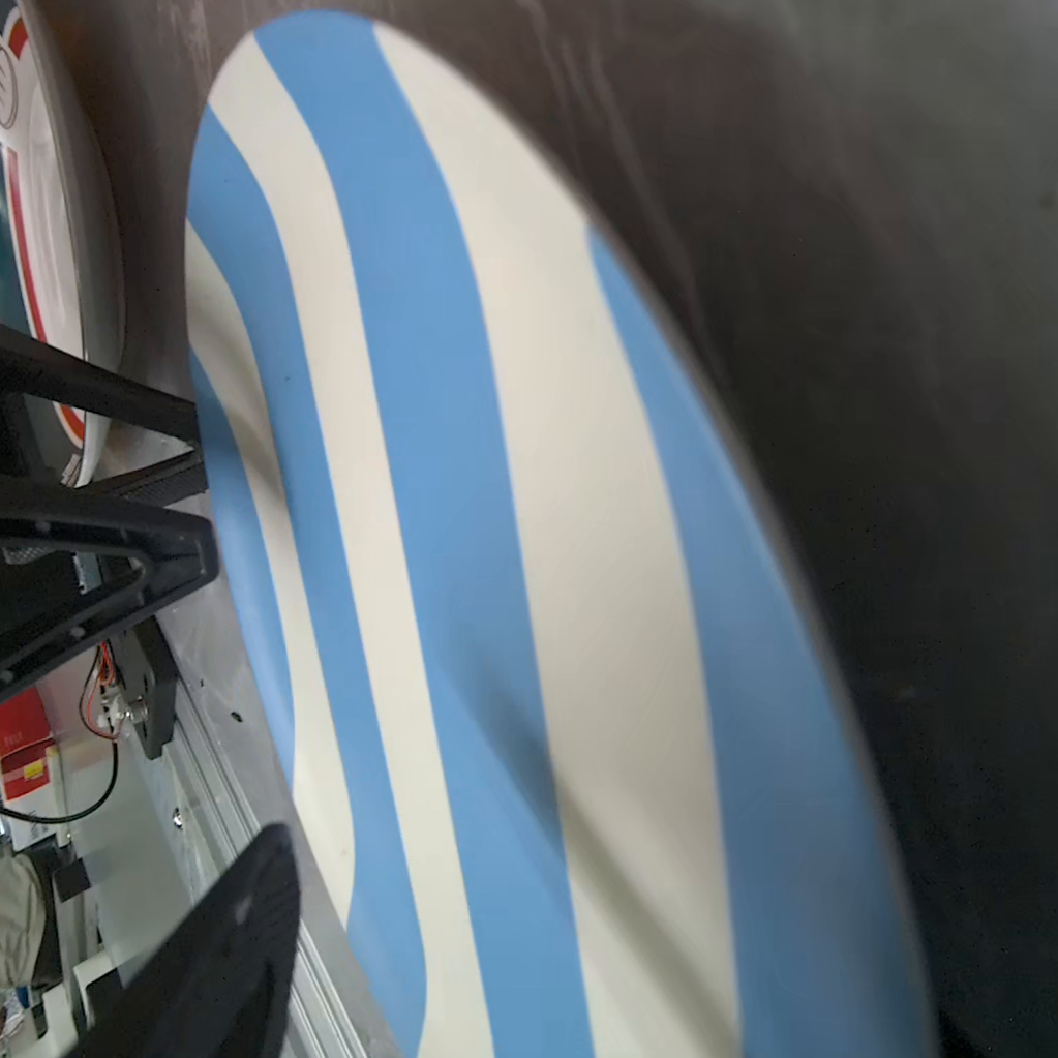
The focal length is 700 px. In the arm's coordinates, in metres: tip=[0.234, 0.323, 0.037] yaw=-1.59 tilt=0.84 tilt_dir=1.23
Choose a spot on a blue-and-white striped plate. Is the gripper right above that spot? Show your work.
Blue-and-white striped plate: at (566, 732)
Where the gripper would land: (562, 836)
Gap right in the picture ~ 0.001 m
Gap up in the picture ~ 0.016 m
Picture right, in the arm's axes = (cos(yaw), sin(yaw)) = (cos(-1.59), sin(-1.59)) = (-0.019, -1.000)
Picture up, in the arm's axes = (-sin(yaw), cos(yaw)) = (1.000, -0.019)
Move = gap right * picture right + gap up * picture up = 0.001 * (-0.019, -1.000) + 0.016 * (1.000, -0.019) = (0.016, -0.001) m
New position = tip + move = (0.234, 0.323) + (0.016, -0.001) = (0.250, 0.322) m
Distance to move = sqrt(0.016**2 + (-0.001)**2) = 0.016 m
Lined up (within 0.02 m)? 0.016 < 0.02, so yes
